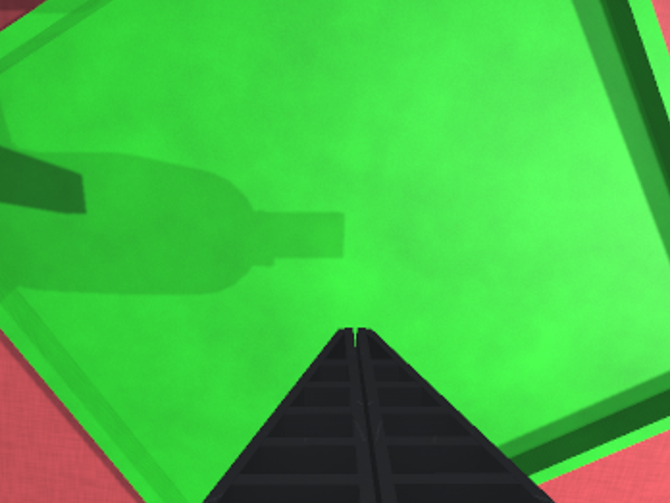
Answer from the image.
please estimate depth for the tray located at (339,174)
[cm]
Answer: 23.0 centimeters.
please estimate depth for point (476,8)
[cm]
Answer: 20.9 centimeters.
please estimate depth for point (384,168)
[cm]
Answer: 22.9 centimeters.
